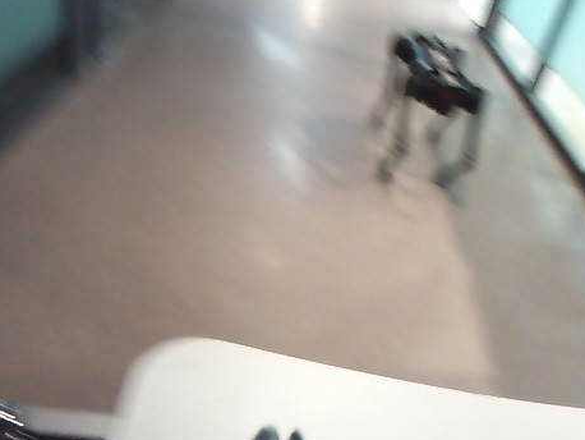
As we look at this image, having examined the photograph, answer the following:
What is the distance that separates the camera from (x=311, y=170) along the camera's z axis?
6.699ft

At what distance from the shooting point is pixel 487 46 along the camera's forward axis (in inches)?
139.93

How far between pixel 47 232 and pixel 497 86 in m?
2.451

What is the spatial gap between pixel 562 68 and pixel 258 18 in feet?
5.352

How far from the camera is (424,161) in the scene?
2.256 m

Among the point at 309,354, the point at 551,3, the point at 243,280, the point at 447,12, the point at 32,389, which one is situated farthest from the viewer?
the point at 447,12

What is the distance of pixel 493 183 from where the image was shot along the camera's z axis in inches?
86.98

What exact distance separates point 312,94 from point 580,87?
117.1cm

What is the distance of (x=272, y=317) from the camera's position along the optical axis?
1.426 m

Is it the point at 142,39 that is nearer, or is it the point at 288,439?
the point at 288,439

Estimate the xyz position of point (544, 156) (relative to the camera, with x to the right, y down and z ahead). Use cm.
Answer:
(111.5, -28.0, 249.9)

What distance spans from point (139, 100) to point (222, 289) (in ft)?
3.448

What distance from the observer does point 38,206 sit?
162.3 centimetres

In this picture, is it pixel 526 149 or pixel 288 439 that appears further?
pixel 526 149

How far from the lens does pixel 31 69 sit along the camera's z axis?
1885 millimetres

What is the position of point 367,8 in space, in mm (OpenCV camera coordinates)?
(497, -1403, 3837)

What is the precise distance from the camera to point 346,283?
1578 millimetres

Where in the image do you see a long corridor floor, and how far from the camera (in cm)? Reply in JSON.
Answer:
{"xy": [198, 170], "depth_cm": 191.4}
